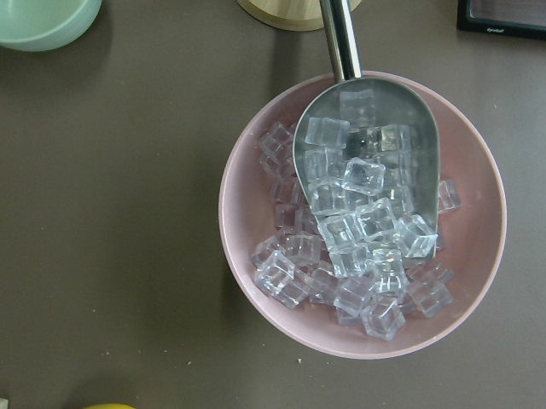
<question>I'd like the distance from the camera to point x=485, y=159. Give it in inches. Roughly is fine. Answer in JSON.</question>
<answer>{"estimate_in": 11}</answer>
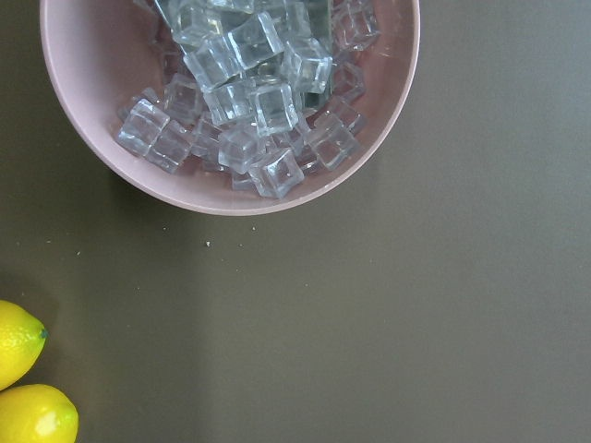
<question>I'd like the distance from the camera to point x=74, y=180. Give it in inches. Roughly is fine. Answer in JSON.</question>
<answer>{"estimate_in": 13}</answer>
